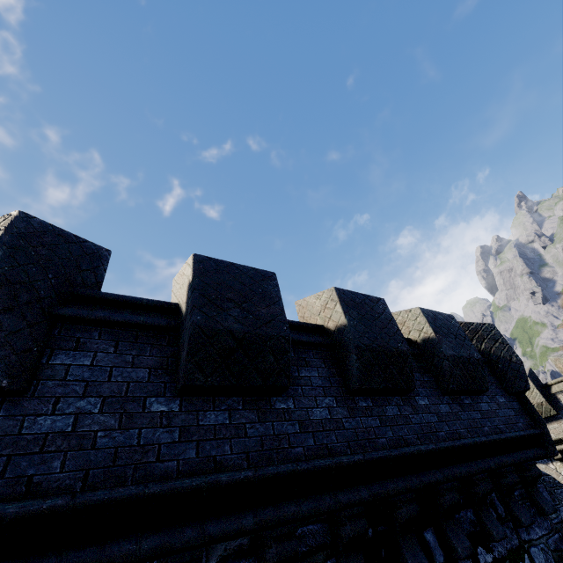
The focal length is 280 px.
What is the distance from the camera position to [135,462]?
2.59 metres

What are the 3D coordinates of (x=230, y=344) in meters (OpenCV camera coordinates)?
(-0.60, 0.75, 3.36)

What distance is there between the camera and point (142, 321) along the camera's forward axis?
3379 mm

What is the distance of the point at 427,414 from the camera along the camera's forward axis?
4.96 m

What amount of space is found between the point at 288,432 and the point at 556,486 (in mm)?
26103

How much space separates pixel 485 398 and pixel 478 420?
0.93 m

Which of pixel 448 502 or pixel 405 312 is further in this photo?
pixel 405 312

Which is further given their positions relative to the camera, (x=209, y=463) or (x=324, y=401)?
(x=324, y=401)

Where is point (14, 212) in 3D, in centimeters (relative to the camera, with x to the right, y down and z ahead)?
(-283, -73, 299)

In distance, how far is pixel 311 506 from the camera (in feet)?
10.3

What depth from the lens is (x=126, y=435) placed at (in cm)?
268

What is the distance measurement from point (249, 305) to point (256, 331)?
388 mm

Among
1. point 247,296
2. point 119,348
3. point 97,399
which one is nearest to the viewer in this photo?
point 97,399

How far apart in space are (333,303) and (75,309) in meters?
3.75

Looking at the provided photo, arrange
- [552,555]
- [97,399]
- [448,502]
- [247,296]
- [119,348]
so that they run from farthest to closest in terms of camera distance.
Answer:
[552,555]
[448,502]
[247,296]
[119,348]
[97,399]

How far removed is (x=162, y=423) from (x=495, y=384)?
7.66 meters

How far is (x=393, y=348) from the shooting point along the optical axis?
190 inches

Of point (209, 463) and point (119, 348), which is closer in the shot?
point (209, 463)

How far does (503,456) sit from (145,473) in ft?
21.3

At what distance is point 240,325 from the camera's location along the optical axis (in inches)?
138

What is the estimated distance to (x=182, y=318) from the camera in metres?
3.56

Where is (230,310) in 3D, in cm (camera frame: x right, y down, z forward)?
(-65, 37, 357)

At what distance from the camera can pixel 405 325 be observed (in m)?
6.52
